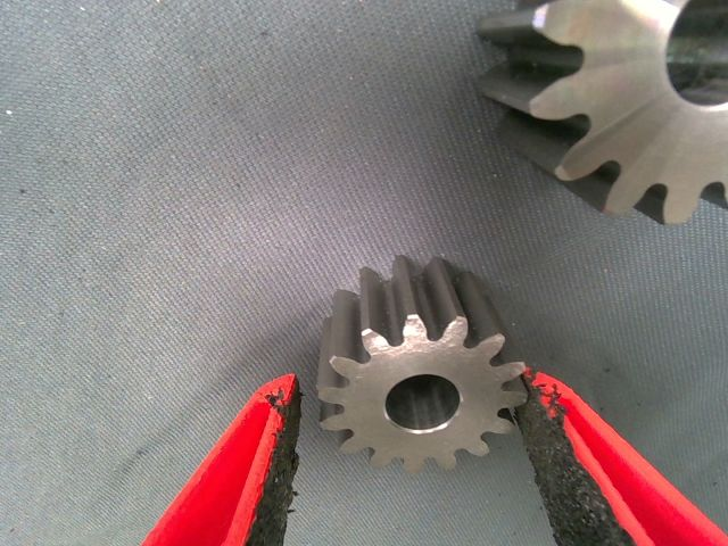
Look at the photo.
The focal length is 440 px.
Q1. Which one is closer up, the larger gear located at (619, 102) or the smaller gear located at (393, 341)? Answer in a sentence.
A1. Out of the larger gear located at (619, 102) and the smaller gear located at (393, 341), closest to the camera is the larger gear.

Q2. Tell me how far into the scene the surface at (414, 217) sits, measured from the camera. Answer in a sentence.
A2. By my estimate, the surface at (414, 217) is 0.094 meters from the camera.

Q3. The surface at (172, 258) nearer to the lens than the surface at (504, 512)? True or false?
A3. True.

Q4. For this image, determine the depth of the surface at (448, 24). Answer in a sentence.
A4. Looking through the camera, the surface at (448, 24) is about 0.078 meters away.

Q5. What's the depth of the surface at (174, 486) in this frame? Answer in a sentence.
A5. The range from the camera to the surface at (174, 486) is 0.127 meters.

Q6. Give the depth of the surface at (89, 322) relative to the camera. Answer in a sentence.
A6. From the viewpoint of this photo, the surface at (89, 322) is 0.103 meters away.

Q7. I'm wondering how far the larger gear located at (619, 102) is from the smaller gear located at (393, 341). Answer in a sentence.
A7. The estimated distance from the larger gear located at (619, 102) to the smaller gear located at (393, 341) is 0.050 meters.

